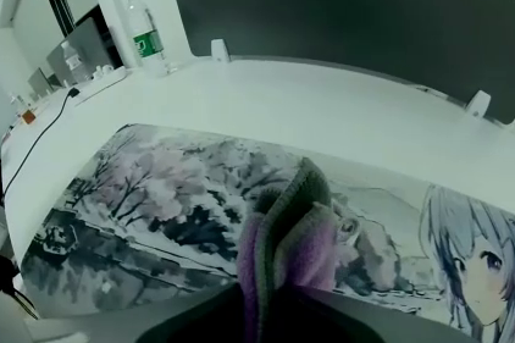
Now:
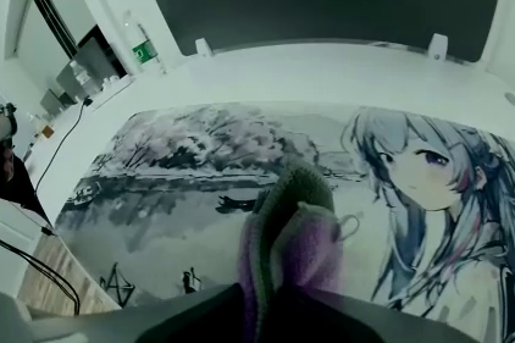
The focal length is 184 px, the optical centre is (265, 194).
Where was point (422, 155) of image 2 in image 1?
[485, 259]
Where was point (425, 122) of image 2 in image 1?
[484, 212]
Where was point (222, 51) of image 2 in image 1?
[241, 59]
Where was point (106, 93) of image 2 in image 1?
[96, 84]
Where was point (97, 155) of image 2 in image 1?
[74, 177]
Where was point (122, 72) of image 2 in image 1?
[118, 63]
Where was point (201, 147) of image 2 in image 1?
[232, 216]
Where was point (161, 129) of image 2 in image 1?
[164, 164]
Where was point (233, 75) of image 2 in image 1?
[262, 96]
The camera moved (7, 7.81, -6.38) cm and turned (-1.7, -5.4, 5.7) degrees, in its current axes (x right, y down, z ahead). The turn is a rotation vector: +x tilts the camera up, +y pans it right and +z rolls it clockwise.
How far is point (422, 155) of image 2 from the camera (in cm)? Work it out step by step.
In image 1: (485, 259)
Lens distortion: too large to triangulate
Depth ≈ 15.3 cm
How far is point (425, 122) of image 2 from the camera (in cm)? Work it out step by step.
In image 1: (484, 212)
Lens distortion: too large to triangulate
Depth ≈ 17.5 cm
